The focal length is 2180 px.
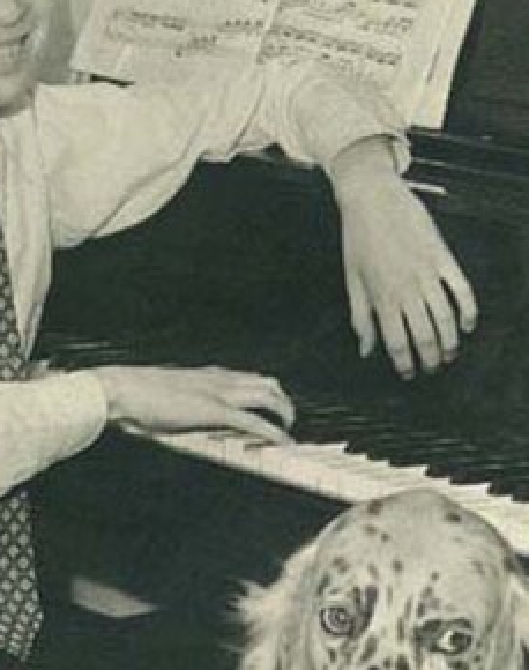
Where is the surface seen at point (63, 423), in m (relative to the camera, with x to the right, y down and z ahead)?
(-0.18, 0.08, 2.00)

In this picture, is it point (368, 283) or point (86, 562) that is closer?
point (368, 283)

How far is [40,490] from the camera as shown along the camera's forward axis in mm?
2508

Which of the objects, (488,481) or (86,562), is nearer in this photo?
(488,481)

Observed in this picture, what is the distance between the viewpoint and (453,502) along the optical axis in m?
1.87

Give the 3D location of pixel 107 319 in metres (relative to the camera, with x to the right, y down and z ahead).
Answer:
(-0.17, -0.02, 2.41)

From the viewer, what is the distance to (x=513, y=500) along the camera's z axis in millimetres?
1908

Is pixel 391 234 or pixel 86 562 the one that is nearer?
pixel 391 234

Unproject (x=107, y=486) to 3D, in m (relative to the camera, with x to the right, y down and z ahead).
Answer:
(-0.17, 0.16, 2.31)

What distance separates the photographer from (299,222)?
2295mm

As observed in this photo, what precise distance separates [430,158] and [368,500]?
436 millimetres

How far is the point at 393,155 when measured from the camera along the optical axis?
7.14 ft

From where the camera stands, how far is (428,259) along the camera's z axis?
6.93 feet

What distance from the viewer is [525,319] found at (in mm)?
2122

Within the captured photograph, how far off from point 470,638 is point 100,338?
0.76 m

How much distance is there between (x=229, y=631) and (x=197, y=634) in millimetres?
94

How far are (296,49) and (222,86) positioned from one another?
88mm

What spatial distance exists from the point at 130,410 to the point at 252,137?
1.32 feet

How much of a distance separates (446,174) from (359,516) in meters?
0.46

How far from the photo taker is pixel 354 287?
2.15m

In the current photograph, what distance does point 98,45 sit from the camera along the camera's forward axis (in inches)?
97.9

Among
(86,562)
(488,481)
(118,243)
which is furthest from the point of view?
(86,562)

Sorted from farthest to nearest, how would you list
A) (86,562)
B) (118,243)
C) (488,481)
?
(86,562), (118,243), (488,481)
